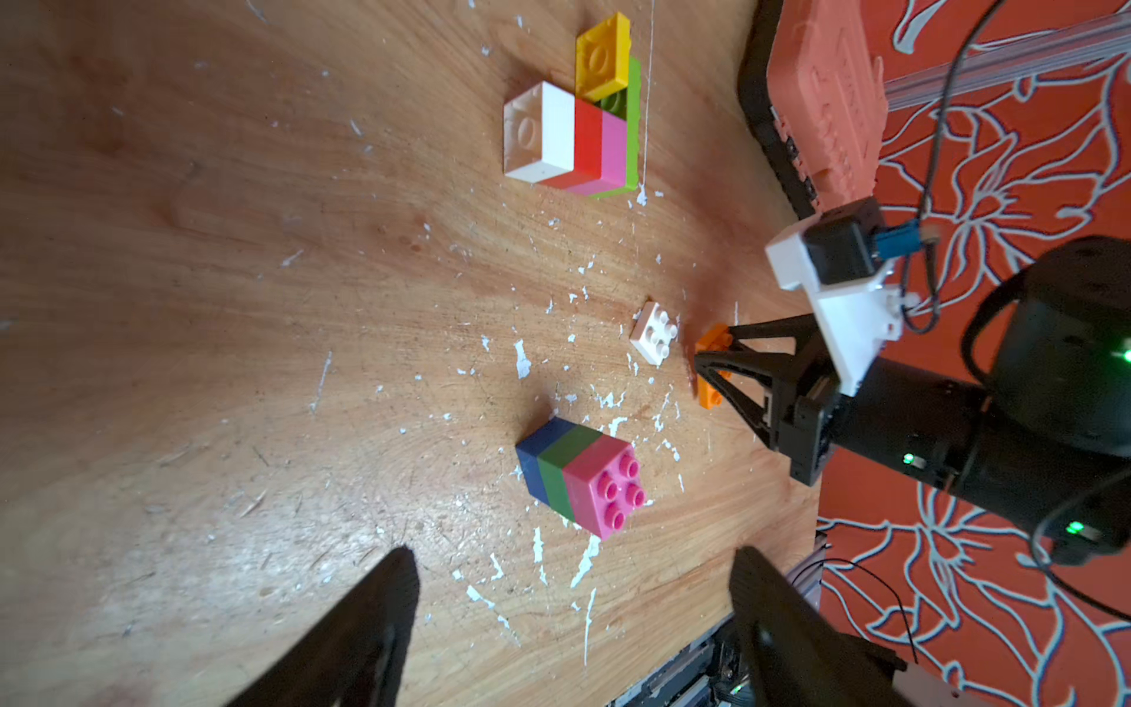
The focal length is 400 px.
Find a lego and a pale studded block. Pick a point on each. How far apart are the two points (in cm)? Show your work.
Lego: at (602, 45), depth ≈ 21.1 cm
Pale studded block: at (654, 332), depth ≈ 27.9 cm
Difference across the image ≈ 14.7 cm
Depth difference = 27.9 − 21.1 = 6.8 cm
Total distance = √(difference across the image² + depth difference²) = √(14.7² + 6.8²) = 16.2 cm
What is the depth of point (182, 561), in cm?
12.9
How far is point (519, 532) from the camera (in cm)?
22.3
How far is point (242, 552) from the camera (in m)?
0.139
